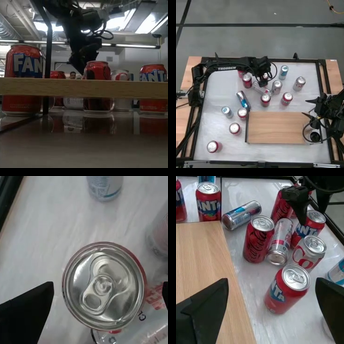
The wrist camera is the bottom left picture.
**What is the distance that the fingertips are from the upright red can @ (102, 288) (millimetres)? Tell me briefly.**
The gap between the jaw tips and the upright red can @ (102, 288) is about 10mm.

